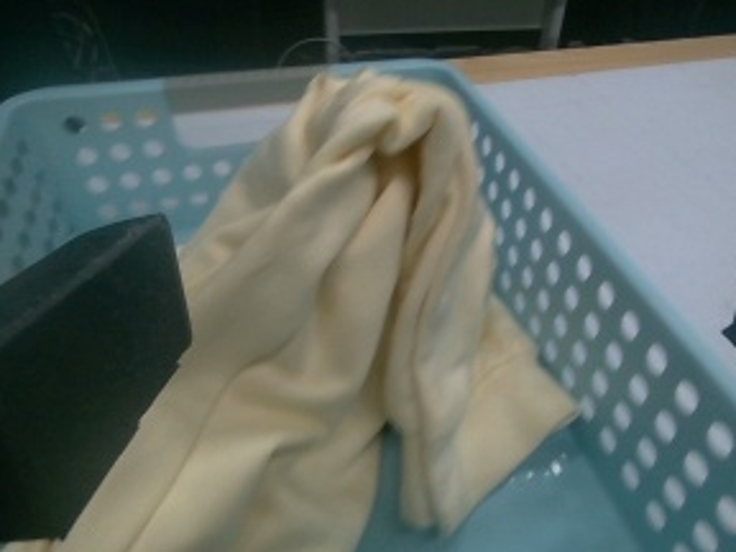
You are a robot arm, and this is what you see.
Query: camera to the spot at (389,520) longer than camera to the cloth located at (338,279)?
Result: Yes
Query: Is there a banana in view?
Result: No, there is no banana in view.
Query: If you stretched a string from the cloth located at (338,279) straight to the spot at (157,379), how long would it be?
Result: 9.4 centimetres
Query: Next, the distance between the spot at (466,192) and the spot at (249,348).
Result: 8.3 centimetres
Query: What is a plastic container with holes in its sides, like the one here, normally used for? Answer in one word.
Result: Storage
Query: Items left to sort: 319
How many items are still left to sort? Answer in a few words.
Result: 319 items
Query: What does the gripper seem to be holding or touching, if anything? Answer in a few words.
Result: Possibly the pale yellow fabric
